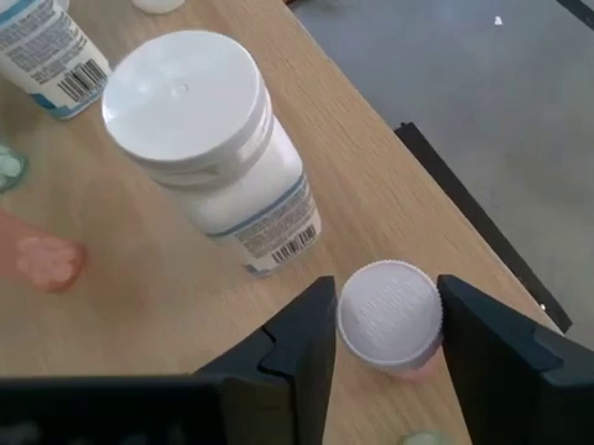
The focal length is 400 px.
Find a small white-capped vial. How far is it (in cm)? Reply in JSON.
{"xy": [389, 314], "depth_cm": 9.3}
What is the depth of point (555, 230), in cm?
117.9
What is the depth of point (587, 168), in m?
1.250
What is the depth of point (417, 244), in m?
0.170
